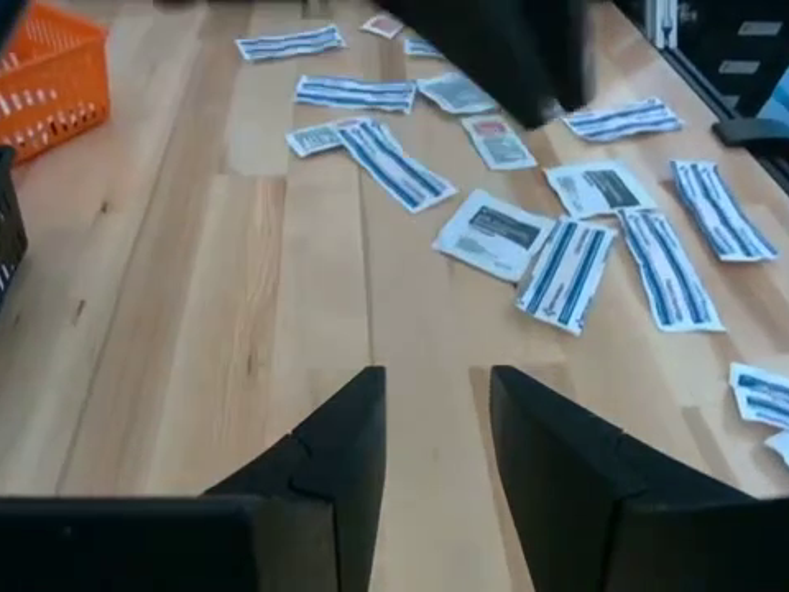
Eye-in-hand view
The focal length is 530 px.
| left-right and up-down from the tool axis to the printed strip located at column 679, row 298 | Right: 13.8cm, then down: 3.7cm |
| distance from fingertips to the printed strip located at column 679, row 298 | 21.6cm |
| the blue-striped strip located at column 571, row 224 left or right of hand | Right |
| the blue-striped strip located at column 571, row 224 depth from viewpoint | 31.1cm |
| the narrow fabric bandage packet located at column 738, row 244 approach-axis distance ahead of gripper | 20.1cm |
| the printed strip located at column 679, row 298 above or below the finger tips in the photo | Above |
